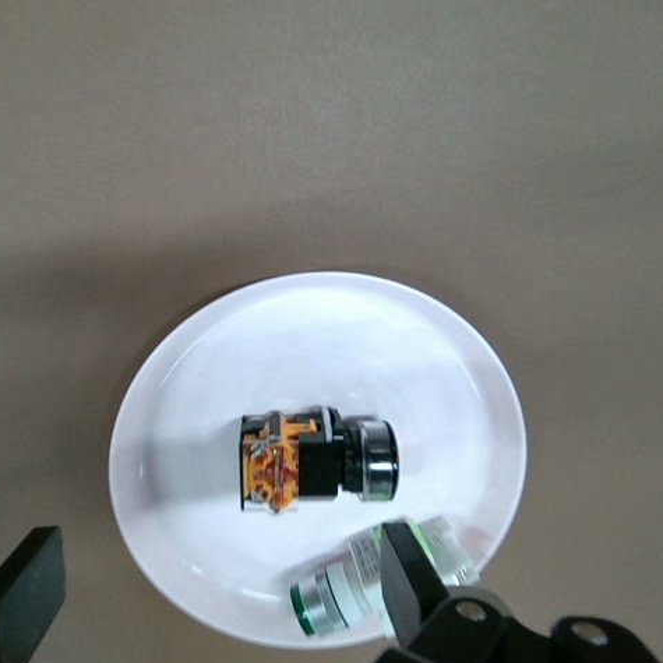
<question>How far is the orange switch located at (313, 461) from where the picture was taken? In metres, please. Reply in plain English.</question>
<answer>The depth of the orange switch located at (313, 461) is 0.22 metres.</answer>
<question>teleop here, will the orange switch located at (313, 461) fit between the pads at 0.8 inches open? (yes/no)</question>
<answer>no</answer>
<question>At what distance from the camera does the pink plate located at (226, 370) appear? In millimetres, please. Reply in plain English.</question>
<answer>The pink plate located at (226, 370) lies at roughly 240 millimetres from the camera.</answer>
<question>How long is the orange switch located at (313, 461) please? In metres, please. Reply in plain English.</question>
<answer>From one end to the other, the orange switch located at (313, 461) is roughly 0.07 metres.</answer>
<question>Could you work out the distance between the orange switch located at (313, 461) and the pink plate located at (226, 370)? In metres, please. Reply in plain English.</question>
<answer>The distance separating the orange switch located at (313, 461) and the pink plate located at (226, 370) is roughly 0.05 metres.</answer>
